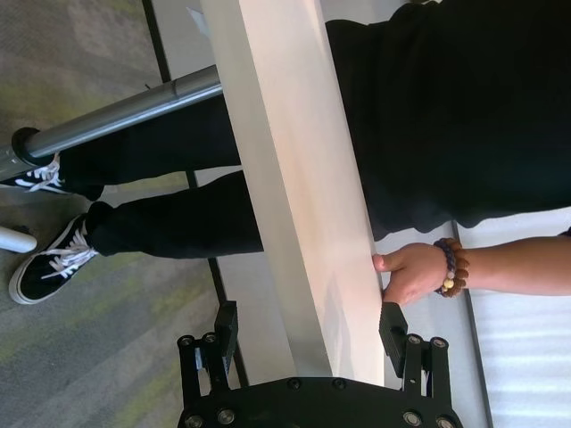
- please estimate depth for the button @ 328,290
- Button not found.
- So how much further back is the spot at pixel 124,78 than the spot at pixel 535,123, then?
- 83.4 centimetres.
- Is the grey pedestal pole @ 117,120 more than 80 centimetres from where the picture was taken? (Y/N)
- N.
